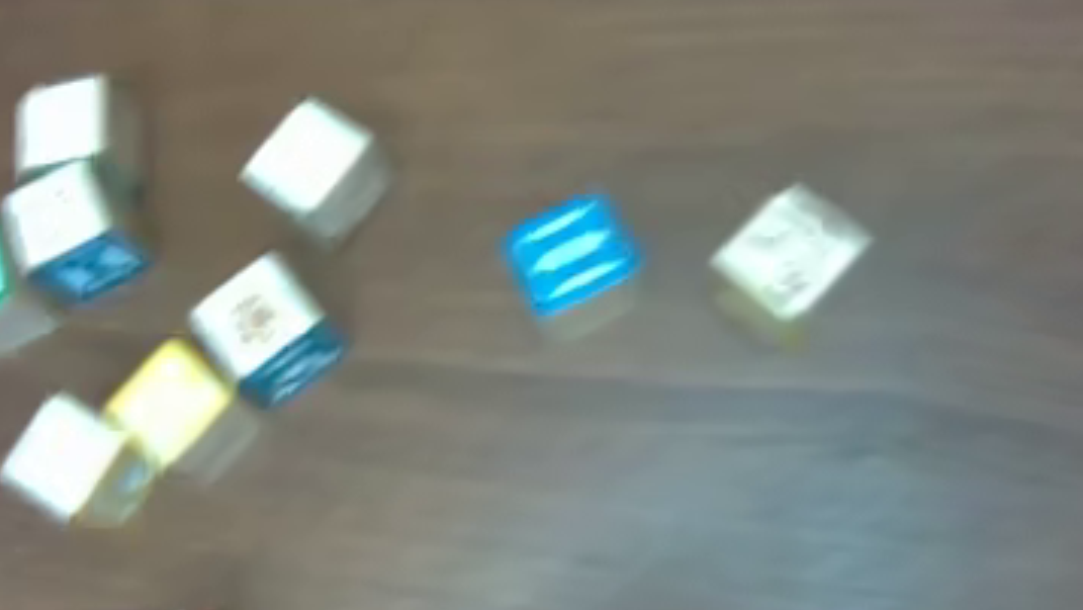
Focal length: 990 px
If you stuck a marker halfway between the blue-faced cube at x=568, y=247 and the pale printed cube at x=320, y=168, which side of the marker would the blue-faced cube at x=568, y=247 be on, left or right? right
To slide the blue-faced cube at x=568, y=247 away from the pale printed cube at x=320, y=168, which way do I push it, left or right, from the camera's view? right
